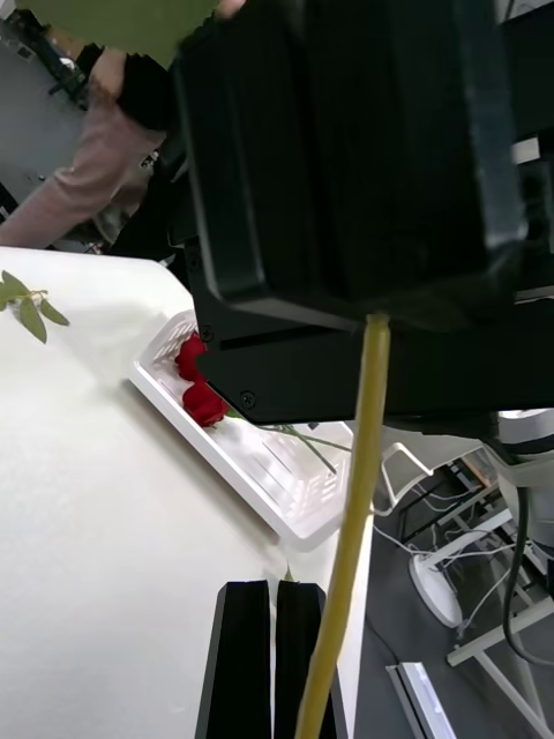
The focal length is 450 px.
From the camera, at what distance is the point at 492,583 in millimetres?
3195

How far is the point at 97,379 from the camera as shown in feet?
1.86

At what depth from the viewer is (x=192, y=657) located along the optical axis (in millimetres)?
397

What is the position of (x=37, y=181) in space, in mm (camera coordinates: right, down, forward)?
(-1150, -913, 2176)

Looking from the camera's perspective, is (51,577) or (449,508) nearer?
(51,577)

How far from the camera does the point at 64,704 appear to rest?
301mm

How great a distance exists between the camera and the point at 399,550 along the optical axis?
112.59 inches

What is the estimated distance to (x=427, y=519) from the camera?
343.0 centimetres

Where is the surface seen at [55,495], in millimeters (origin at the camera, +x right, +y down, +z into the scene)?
(-198, 114, 407)

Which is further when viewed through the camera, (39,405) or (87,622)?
(39,405)

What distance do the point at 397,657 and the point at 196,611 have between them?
78.85 inches

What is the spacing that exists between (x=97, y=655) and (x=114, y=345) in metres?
0.41

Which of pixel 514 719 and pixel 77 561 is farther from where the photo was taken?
pixel 514 719

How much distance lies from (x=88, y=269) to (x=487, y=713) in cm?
279.7

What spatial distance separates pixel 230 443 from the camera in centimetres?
69.0

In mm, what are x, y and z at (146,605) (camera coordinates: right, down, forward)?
(-114, 209, 398)

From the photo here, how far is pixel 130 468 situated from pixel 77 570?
143 mm

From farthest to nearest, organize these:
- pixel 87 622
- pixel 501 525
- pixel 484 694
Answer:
1. pixel 501 525
2. pixel 484 694
3. pixel 87 622

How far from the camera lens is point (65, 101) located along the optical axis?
13.766 feet

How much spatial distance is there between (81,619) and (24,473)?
0.13 m

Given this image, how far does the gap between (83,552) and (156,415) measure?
0.787 ft

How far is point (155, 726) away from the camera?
1.094ft

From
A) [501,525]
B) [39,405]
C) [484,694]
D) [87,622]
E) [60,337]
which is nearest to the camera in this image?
[87,622]
